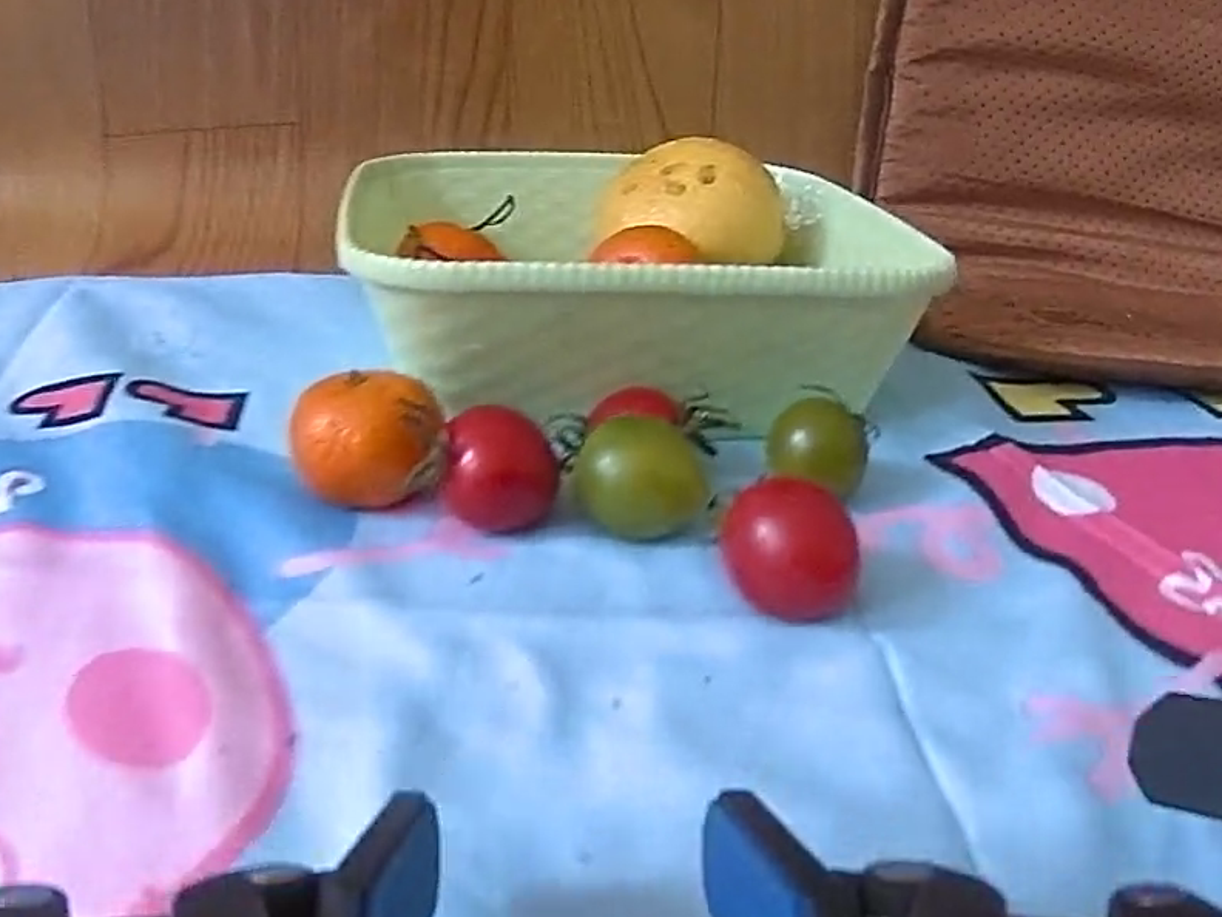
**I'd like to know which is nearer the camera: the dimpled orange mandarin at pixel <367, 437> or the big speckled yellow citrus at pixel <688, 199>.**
dimpled orange mandarin

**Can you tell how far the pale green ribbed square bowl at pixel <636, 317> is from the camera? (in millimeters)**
284

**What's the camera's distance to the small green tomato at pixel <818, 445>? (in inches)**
10.9

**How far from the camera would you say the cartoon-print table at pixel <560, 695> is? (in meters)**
0.220

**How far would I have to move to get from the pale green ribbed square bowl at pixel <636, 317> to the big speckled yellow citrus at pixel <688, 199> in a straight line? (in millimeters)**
109

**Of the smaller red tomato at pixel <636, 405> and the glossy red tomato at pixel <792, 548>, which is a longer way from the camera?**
smaller red tomato

